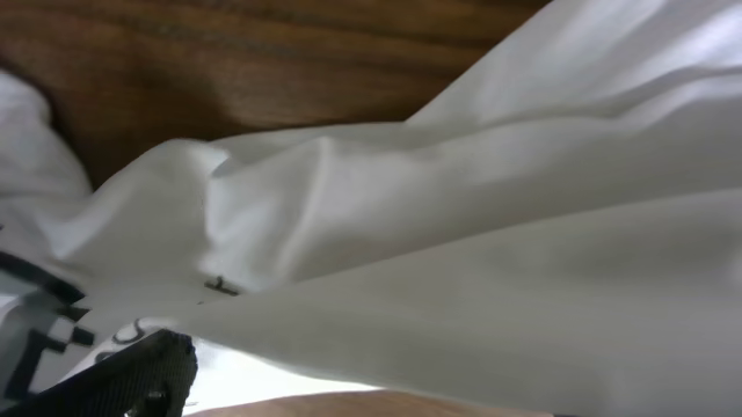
(1) How far is it, along the gripper's heading, from the fingertips to the white cloth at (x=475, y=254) in centimetres? Round it.
Solution: Approximately 2 cm.
(2) Left of the end effector or right of it, where's the white cloth?
Solution: Right.
